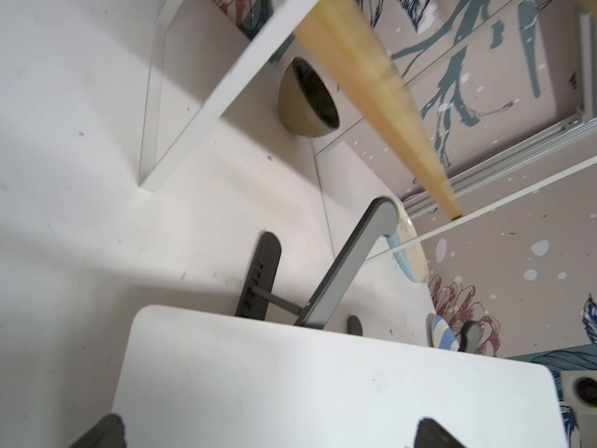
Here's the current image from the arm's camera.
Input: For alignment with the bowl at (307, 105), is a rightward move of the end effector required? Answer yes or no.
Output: yes
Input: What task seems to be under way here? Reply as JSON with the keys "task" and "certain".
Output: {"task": "handling or moving a white board or panel on a white surface", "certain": false}
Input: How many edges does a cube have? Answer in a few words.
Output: Twelve edges
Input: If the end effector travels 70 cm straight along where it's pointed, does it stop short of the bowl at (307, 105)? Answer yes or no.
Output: no
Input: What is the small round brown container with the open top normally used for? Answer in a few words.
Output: Holding food or small items
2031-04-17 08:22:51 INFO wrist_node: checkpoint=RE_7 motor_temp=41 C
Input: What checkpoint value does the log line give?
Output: RE_7
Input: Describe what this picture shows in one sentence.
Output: A tilted close view shows a white rounded panel with a dark grey metal bracket on a white surface, with a brown bowl, a white frame, a blurry yellowish wooden piece and a wall decorated with pink and blue plant patterns.
